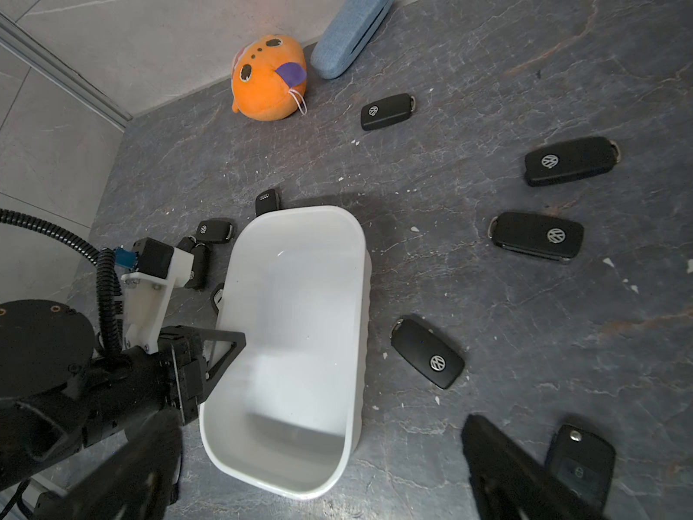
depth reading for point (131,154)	25.3 inches
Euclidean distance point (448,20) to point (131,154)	27.0 inches
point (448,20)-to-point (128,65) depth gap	7.7 inches
